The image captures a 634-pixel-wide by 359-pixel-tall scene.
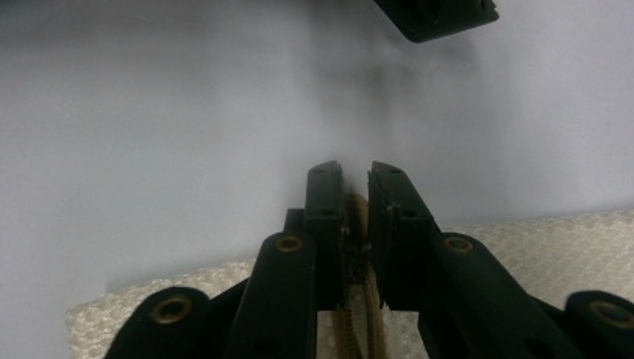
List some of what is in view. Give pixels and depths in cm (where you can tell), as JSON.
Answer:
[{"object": "mesh bag", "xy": [552, 239]}, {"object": "tan zipper", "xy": [355, 317], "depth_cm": 9.0}]

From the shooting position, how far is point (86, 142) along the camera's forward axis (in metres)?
0.118

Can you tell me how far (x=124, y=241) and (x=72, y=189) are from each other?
26 mm

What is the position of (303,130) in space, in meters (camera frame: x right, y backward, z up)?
(-0.005, -0.121, 0.018)

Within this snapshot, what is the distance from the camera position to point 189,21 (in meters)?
0.128

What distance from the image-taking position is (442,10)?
0.087 metres

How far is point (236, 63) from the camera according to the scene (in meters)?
0.125

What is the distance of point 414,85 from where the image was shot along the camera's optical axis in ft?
0.412

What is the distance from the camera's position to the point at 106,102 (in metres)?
0.121

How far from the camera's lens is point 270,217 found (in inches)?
4.50

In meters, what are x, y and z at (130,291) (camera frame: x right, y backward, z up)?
(-0.059, -0.107, -0.035)

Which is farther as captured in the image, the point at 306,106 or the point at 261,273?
the point at 306,106

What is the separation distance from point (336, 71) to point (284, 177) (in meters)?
0.045

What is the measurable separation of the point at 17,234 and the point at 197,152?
63 mm

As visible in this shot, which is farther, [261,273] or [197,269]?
[197,269]

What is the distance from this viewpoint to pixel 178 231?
0.113 m

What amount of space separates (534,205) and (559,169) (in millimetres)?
17

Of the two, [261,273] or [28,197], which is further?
[28,197]
